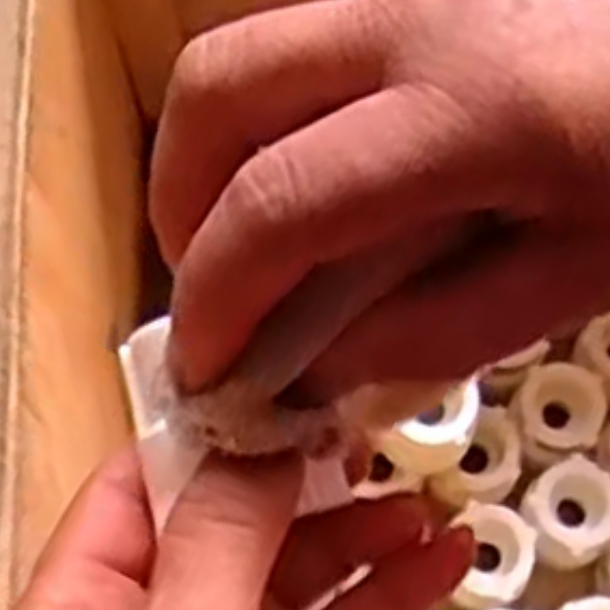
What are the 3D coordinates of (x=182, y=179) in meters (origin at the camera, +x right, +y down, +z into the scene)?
(-0.022, -0.023, 0.243)

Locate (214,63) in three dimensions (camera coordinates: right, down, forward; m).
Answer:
(-0.016, -0.042, 0.230)

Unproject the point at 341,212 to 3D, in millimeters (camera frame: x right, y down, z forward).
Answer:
(6, -15, 218)

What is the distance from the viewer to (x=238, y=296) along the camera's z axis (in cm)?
23.1

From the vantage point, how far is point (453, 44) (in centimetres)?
21.9

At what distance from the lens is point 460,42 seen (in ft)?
0.717

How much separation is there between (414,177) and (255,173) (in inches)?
1.08

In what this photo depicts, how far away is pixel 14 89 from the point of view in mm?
392

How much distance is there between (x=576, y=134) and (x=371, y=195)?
0.116 ft

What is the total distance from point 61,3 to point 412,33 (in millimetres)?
241

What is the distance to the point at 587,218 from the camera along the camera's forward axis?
23.0 centimetres

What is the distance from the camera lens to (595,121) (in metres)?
0.217

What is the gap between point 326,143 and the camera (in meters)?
0.220

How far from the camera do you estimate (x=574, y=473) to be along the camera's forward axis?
1.834 ft

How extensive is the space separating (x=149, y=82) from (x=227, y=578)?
1.247 ft

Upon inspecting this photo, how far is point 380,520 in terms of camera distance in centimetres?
29.7
